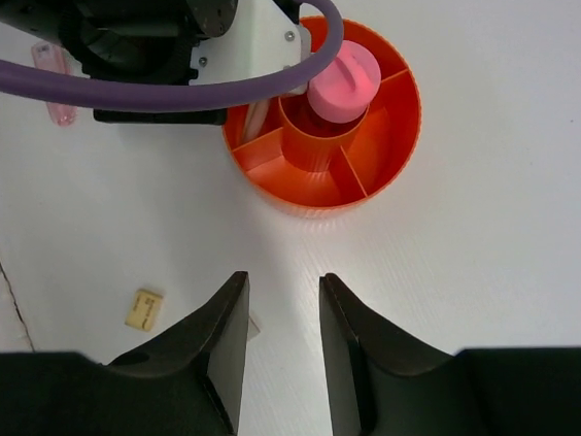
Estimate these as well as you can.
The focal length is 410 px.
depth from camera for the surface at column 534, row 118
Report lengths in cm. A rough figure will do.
Somewhere near 39 cm.
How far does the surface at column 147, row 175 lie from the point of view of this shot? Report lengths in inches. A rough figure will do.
Roughly 15 in.
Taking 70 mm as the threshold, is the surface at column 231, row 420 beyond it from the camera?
yep
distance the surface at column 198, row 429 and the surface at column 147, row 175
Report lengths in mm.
Estimated: 344 mm.
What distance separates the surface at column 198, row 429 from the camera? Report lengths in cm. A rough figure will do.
7 cm, roughly.
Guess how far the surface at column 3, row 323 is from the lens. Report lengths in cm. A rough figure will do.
I'd estimate 36 cm.
